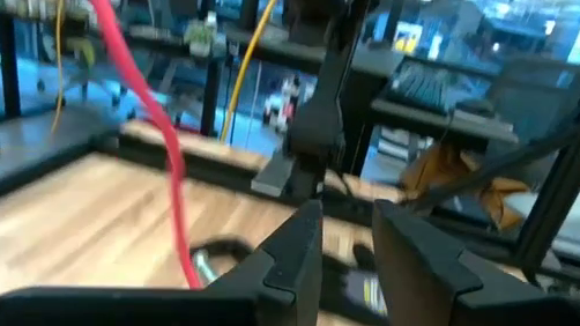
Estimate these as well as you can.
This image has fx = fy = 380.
what is distance of the spot at pixel x=399, y=116 to the camera
[A] 1.3 feet [B] 3.0 feet [C] 1.9 feet
B
What depth does the camera see the spot at pixel x=481, y=119 at?
[A] 5.1 feet [B] 3.0 feet
B
How far is the spot at pixel x=356, y=276 from me, looking through this camera?
[A] 1.5 feet [B] 2.3 feet [C] 3.4 feet [D] 5.2 feet
A
depth from camera for the spot at pixel x=81, y=110
[A] 5.0 feet [B] 1.3 feet [C] 2.6 feet [D] 9.9 feet
D
For this image, determine the depth of the spot at pixel x=266, y=88.
[A] 51.4 feet [B] 109.6 feet [C] 24.1 feet [D] 11.3 feet
D
Depth reading at the spot at pixel x=514, y=71?
[A] 4.2 feet [B] 2.4 feet [C] 7.4 feet [D] 1.3 feet
A
If I'm looking through this camera, how far away is the spot at pixel x=194, y=124?
[A] 5.9 feet [B] 9.5 feet
B
